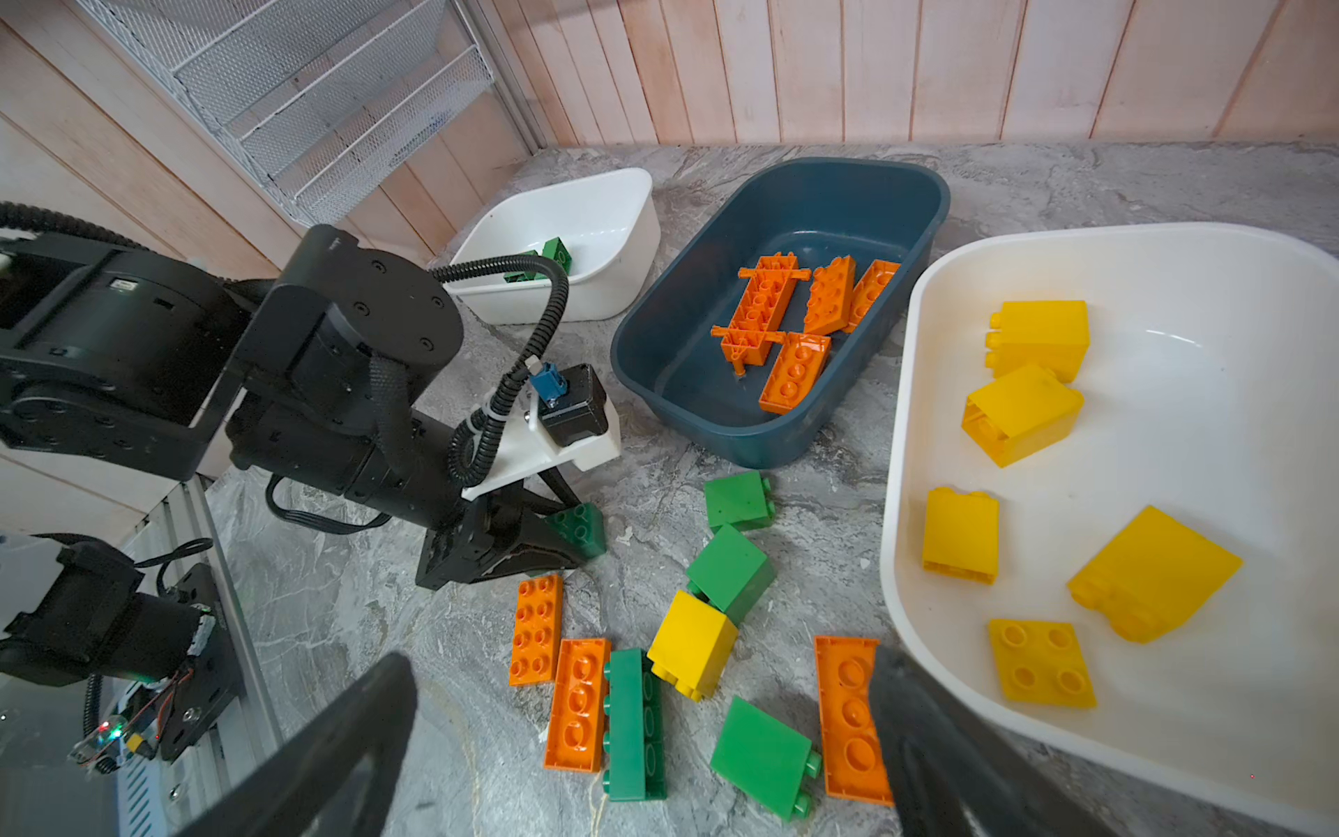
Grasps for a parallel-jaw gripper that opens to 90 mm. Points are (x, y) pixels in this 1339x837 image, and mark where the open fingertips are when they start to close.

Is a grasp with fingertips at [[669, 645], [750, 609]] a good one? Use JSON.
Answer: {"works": false, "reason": "too_narrow"}

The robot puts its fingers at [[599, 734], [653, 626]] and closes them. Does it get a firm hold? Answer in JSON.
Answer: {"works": true}

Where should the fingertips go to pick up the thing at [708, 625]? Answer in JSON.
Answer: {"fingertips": [[650, 628], [734, 694]]}

